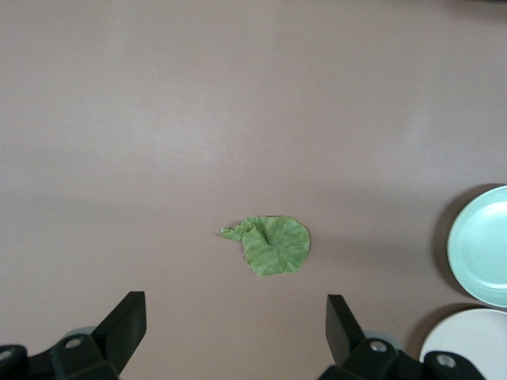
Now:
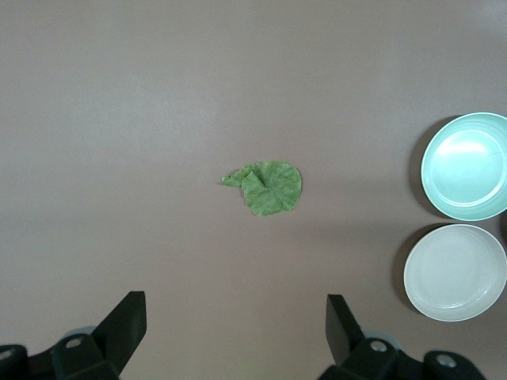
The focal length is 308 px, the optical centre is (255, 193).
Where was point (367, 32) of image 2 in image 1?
[398, 83]
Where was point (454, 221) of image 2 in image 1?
[484, 304]
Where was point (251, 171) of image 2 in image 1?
[254, 226]
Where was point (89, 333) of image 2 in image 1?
on the gripper
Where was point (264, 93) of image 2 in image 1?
[277, 141]
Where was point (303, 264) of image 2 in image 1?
[303, 333]
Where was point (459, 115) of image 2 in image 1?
[499, 184]
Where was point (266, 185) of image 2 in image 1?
[270, 242]
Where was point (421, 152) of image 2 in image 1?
[449, 221]
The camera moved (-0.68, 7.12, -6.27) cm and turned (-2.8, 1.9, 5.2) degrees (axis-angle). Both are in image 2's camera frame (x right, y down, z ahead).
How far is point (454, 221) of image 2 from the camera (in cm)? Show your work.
Same point in image 1: (484, 304)
Lens distortion: small
Corrected for the turn = (484, 304) rotated by (2.8, -1.9, -5.2) degrees = (473, 265)
Disparity in y = 265 - 221 = 44 px
Pixels from centre = 265 - 193 = 72 px
Depth = (focal length * move down - pixels from centre * move ahead) / disparity = (308 * 7.12 - 72 * (-6.27)) / 44 = (2192.96 - (-451.44)) / 44 = 2644.4 / 44 = 60.1 cm
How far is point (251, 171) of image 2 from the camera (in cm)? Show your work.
Same point in image 1: (254, 226)
Lens distortion: small
Corrected for the turn = (254, 226) rotated by (2.8, -1.9, -5.2) degrees = (246, 211)
Disparity in y = 211 - 171 = 40 px
Pixels from centre = 211 - 193 = 18 px
Depth = (focal length * move down - pixels from centre * move ahead) / disparity = (308 * 7.12 - 18 * (-6.27)) / 40 = (2192.96 - (-112.86)) / 40 = 2305.82 / 40 = 57.6 cm
